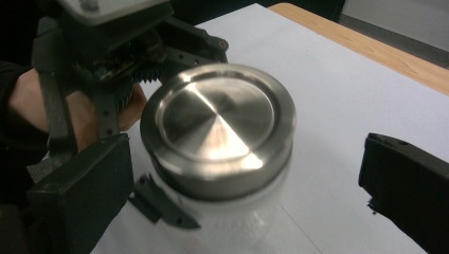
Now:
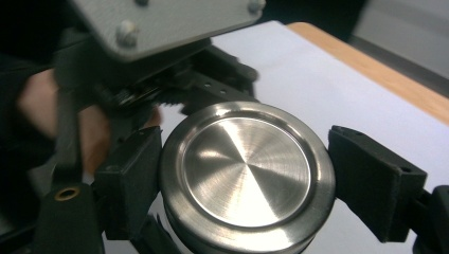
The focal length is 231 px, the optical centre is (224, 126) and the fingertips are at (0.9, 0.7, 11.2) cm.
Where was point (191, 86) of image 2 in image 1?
[164, 59]
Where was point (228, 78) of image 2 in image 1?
[201, 51]
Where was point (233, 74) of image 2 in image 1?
[204, 46]
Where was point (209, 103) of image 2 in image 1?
[182, 70]
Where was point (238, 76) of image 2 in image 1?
[210, 47]
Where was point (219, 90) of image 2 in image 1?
[193, 61]
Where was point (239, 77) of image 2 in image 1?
[211, 48]
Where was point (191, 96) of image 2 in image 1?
[166, 70]
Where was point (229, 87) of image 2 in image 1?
[202, 58]
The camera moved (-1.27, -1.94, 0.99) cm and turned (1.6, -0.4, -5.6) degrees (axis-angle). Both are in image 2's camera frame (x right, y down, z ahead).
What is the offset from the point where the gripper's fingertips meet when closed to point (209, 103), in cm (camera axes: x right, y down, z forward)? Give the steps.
Same point in image 1: (182, 70)
Lens distortion: small
With the camera's turn undone = (182, 70) rotated by (-1.6, 0.4, 5.6) degrees = (189, 73)
Shift in y = 73 - 103 = -30 px
Pixels from centre = 73 - 126 = -53 px
Depth = (focal length * move down - pixels from centre * move ahead) / shift = (231 * (-1.94) - (-53) * 0.99) / (-30) = (-448.14 - (-52.47)) / (-30) = -395.67 / (-30) = 13.2 cm
Right of the camera = (x - centre x) * depth / focal length = (209 - 224) * 13.2 / 231 = -0.9 cm
Down from the camera = (y - centre y) * depth / focal length = (103 - 126) * 13.2 / 231 = -1.3 cm
From the fingertips = (right, down, depth) - fingertips = (-0.9, -1.3, 13.2) - (0.9, 0.7, 11.2) = (-1.8, -2.0, 2.0) cm
Is that point where the fingertips would close? no
